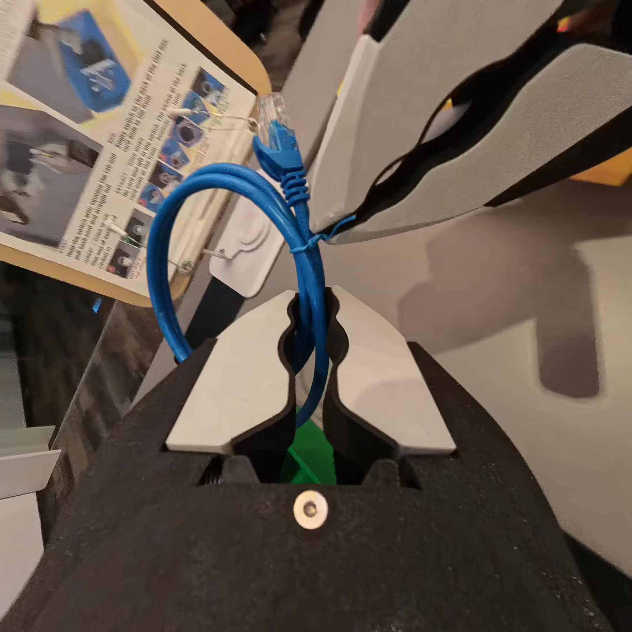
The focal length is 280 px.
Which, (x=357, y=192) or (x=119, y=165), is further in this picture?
(x=119, y=165)

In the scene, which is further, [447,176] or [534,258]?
[534,258]

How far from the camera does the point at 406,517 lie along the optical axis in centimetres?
4.9

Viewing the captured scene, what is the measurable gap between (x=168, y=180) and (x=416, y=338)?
345mm

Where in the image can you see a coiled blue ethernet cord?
(158, 266)

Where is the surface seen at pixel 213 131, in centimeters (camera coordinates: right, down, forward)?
(-12.3, -22.3, 33.5)

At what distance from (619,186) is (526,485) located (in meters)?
0.335

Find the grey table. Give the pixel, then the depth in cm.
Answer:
(488,302), 29.0 cm

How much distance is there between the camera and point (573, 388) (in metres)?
0.242

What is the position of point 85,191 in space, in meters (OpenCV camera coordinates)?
(-0.250, -0.135, 0.303)

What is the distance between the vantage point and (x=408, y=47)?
0.211 feet

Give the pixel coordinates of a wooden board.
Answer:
[68, 120]

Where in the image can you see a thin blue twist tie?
(308, 246)

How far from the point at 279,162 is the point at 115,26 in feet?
1.111

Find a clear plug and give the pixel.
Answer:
[274, 120]

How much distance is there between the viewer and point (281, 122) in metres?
0.102

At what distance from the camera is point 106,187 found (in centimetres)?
31.0

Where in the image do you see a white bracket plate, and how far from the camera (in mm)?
(243, 251), 520 mm

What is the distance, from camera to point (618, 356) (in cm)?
23.1

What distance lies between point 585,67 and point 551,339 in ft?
0.828

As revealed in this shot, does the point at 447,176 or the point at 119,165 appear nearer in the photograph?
the point at 447,176

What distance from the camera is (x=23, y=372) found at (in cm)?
372.2

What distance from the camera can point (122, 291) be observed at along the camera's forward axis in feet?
1.147
